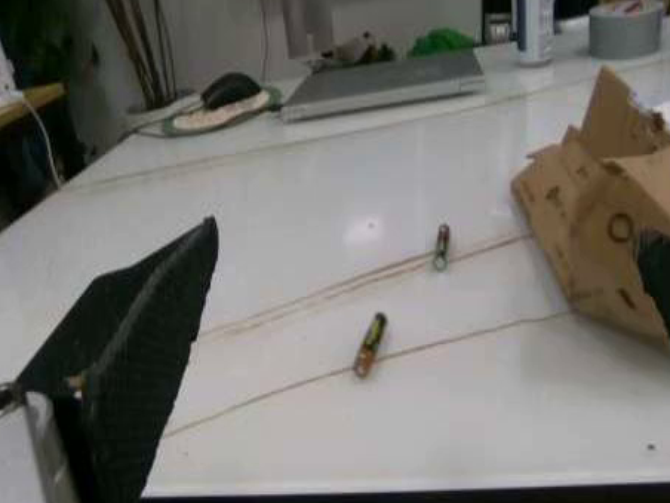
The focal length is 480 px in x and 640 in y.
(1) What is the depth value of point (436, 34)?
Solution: 223.0cm.
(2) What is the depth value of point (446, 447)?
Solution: 25.5cm.
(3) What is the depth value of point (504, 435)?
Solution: 25.1cm.
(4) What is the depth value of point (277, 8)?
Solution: 253.6cm.
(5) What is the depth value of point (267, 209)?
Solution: 52.2cm.
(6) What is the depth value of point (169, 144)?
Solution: 78.7cm.
